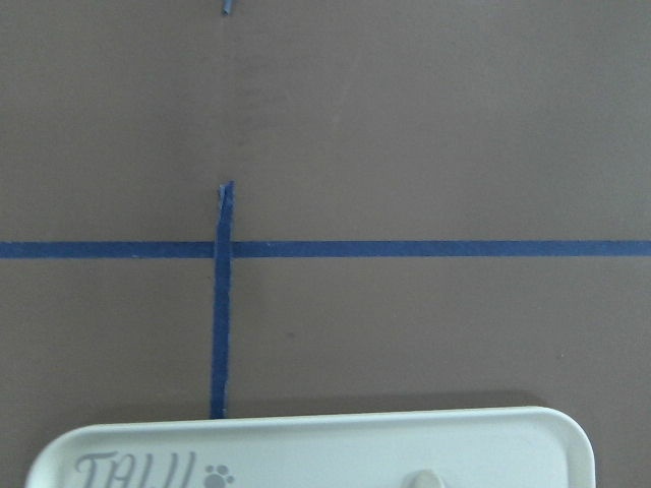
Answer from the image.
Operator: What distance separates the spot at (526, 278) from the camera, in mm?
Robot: Estimated at 288 millimetres.
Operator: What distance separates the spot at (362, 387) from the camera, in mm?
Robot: Estimated at 274 millimetres.
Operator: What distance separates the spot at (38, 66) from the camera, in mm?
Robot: Estimated at 274 millimetres.
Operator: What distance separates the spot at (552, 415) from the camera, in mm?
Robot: Estimated at 273 millimetres.
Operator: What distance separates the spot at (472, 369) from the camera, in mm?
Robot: Estimated at 281 millimetres.
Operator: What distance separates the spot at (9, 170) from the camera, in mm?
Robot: Estimated at 267 millimetres.
